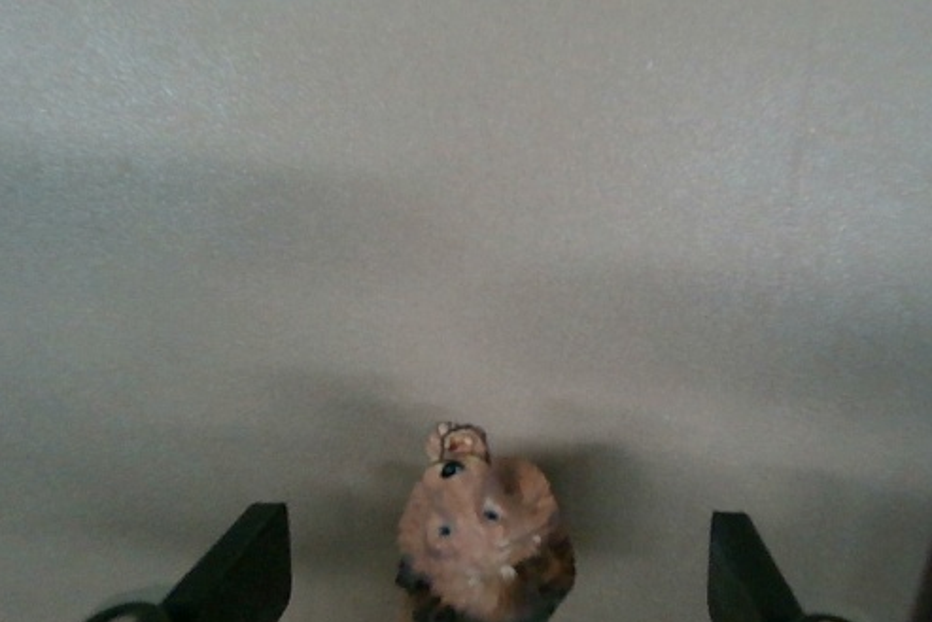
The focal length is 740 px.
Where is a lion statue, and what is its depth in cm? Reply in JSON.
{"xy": [481, 545], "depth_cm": 11.5}
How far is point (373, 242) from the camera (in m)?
0.179
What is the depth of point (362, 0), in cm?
17.3
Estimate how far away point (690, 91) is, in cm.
18.0
